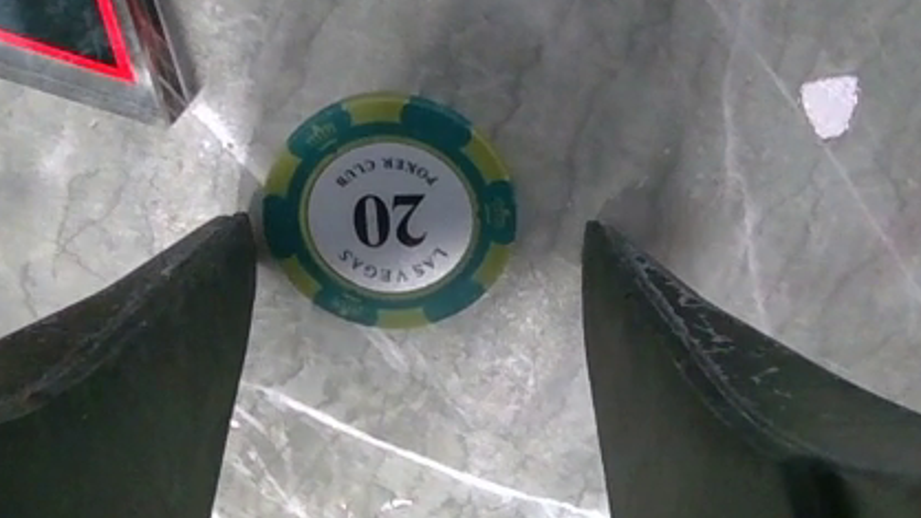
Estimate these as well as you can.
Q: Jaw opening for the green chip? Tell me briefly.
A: I'd say 1.5 in.
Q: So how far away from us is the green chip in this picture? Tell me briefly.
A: Around 5.7 in.
